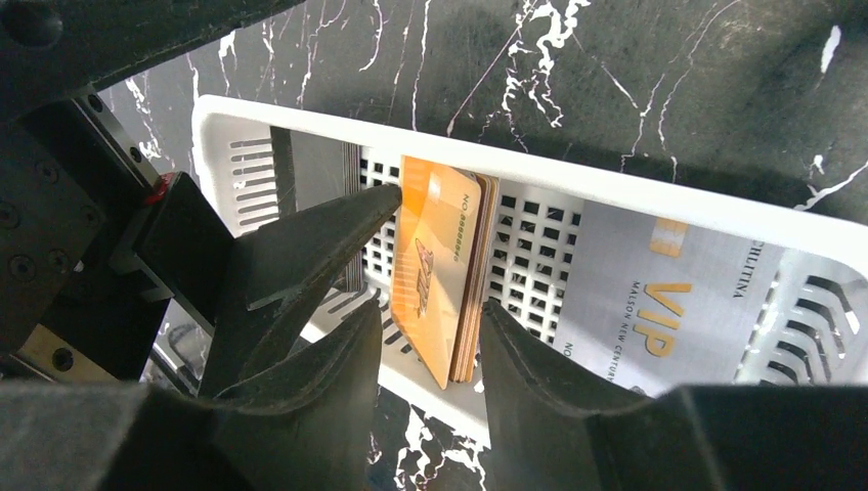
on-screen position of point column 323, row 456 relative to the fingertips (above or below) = below
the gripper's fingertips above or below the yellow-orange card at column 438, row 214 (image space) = below
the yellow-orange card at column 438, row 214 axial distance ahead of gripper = 3.8 centimeters
